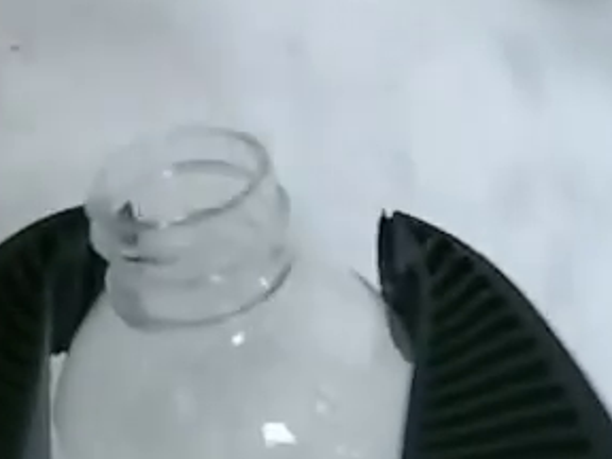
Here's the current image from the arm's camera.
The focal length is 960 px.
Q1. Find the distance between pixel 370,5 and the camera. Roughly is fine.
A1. Approximately 15 cm.

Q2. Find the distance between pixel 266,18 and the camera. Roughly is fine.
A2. Approximately 15 cm.

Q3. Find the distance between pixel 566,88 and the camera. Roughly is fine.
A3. Approximately 16 cm.

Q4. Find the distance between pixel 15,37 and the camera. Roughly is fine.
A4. Approximately 16 cm.

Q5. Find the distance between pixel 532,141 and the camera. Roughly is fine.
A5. Approximately 17 cm.

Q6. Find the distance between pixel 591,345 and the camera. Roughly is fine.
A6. Approximately 19 cm.

